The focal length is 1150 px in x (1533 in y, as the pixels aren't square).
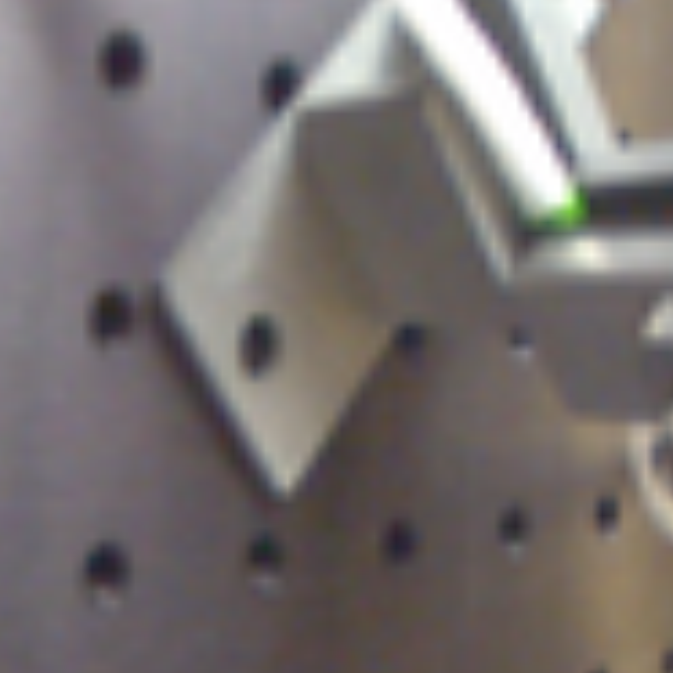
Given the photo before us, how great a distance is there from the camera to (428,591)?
180 mm

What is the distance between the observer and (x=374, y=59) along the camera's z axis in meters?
0.164

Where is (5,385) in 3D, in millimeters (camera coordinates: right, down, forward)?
(-41, 5, 136)

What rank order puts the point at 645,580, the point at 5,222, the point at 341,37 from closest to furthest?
1. the point at 5,222
2. the point at 341,37
3. the point at 645,580

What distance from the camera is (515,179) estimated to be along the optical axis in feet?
0.459

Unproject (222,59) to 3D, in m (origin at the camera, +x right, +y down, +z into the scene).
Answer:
(-0.015, -0.028, 0.153)

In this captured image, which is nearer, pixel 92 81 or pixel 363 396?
pixel 92 81

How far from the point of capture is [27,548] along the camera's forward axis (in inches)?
5.47

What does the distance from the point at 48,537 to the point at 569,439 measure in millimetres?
97

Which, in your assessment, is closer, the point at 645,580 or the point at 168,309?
the point at 168,309

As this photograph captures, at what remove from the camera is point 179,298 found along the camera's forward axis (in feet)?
0.484

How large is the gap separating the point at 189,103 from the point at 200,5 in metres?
0.010

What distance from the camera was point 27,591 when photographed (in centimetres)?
13.9

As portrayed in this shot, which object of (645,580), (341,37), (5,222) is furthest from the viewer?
(645,580)

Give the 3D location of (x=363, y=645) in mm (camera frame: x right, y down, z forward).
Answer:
(4, 36, 173)

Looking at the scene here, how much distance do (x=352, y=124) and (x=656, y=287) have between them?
4.7 cm

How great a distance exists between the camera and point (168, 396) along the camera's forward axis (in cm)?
15.0

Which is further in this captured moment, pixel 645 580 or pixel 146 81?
pixel 645 580

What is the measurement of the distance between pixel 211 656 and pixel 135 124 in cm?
5.6

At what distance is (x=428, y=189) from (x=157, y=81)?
37 millimetres

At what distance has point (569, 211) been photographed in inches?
5.54

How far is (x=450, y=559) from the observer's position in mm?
183
